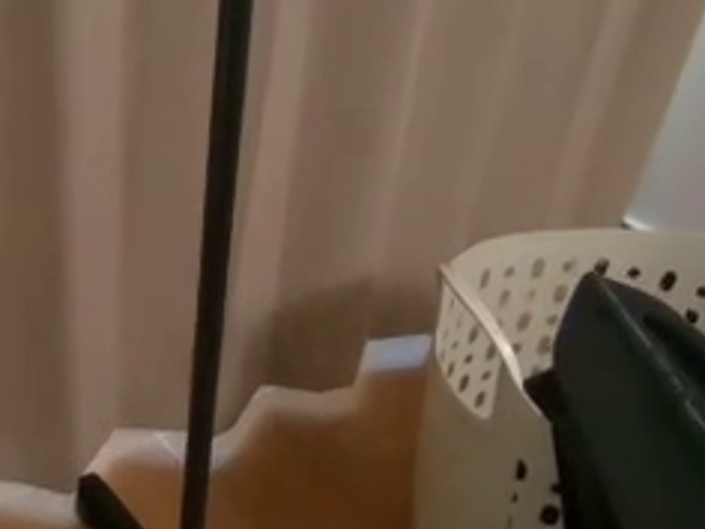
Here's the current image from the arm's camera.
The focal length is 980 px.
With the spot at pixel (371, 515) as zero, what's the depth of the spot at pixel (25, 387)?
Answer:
-16.5cm
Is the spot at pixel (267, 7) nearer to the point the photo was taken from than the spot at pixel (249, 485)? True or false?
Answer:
True
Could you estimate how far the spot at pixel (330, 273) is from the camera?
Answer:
116.3cm
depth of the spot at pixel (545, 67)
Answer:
128.3cm
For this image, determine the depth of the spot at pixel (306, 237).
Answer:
113.1cm
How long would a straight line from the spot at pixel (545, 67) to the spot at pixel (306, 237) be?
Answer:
37.9cm
